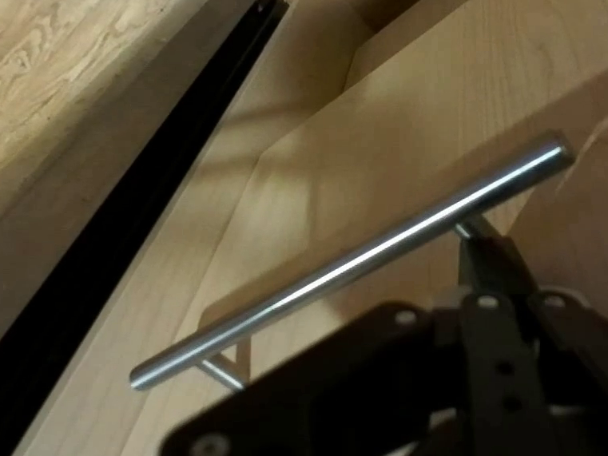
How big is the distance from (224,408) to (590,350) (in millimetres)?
63

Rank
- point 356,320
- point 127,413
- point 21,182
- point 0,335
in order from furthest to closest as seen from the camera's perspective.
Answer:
1. point 21,182
2. point 0,335
3. point 127,413
4. point 356,320

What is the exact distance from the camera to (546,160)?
0.14 m

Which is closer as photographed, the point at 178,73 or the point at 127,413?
the point at 127,413

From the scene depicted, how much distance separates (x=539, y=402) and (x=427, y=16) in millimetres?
579

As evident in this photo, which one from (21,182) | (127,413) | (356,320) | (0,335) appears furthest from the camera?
(21,182)

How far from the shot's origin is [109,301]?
0.35 metres

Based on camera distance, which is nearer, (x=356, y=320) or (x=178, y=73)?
(x=356, y=320)

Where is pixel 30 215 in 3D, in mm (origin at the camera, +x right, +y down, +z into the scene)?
(-166, -8, 385)

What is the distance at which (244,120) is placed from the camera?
1.617 feet

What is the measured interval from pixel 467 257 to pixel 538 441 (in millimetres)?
81

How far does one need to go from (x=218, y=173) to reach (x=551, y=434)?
37.9cm

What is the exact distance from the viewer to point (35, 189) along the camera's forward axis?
396 mm

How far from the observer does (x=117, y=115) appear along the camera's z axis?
18.73 inches

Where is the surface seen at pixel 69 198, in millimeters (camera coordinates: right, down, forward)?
(-153, -20, 410)

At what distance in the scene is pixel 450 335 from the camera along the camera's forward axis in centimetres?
12.2

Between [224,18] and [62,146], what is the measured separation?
0.29m

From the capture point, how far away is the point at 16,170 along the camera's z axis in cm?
41.7

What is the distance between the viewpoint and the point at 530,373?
0.09 meters

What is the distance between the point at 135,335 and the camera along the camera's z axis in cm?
33.3

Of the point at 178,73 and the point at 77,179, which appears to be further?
the point at 178,73

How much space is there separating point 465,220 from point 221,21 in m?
0.55

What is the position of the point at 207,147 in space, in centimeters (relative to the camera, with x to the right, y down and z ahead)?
(-7.2, -6.2, 45.9)
